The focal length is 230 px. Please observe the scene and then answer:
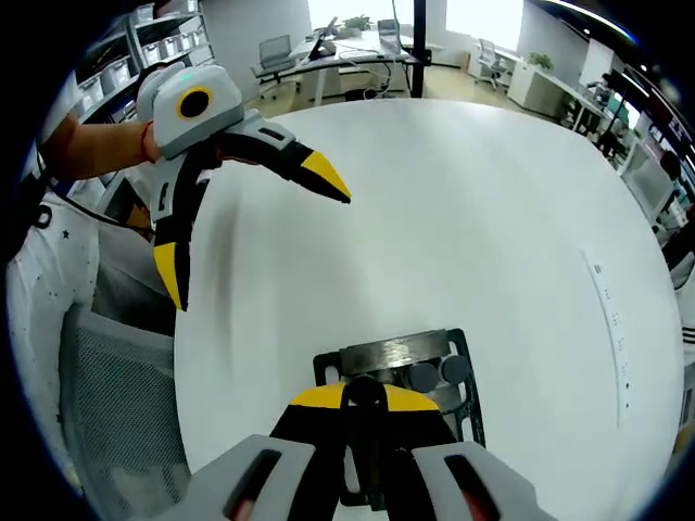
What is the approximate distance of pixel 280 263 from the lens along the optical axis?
23.9 cm

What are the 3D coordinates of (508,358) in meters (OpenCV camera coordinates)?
(0.146, 0.082, 0.176)

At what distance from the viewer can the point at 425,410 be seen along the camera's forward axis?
80mm

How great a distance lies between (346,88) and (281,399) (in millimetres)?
2814

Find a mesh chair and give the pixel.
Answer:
(121, 413)

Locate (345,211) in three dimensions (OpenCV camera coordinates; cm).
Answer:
(-1.3, -7.3, 26.2)

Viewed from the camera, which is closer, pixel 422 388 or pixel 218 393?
pixel 422 388

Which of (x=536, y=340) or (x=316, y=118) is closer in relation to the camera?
(x=536, y=340)

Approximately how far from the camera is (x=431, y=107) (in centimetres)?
38.0

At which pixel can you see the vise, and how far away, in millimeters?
[380, 352], 153 millimeters

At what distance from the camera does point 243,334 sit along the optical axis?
0.680ft

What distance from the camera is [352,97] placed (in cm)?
156.3

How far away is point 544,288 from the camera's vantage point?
0.660ft

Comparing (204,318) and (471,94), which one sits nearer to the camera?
(204,318)

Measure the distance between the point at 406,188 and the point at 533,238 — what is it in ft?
0.593

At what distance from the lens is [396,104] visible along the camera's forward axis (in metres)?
0.389

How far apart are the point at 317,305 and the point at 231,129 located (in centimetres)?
18.2

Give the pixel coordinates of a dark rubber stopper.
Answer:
[364, 392]

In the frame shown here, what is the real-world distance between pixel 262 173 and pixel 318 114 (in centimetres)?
20.1

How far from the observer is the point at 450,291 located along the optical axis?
8.29 inches
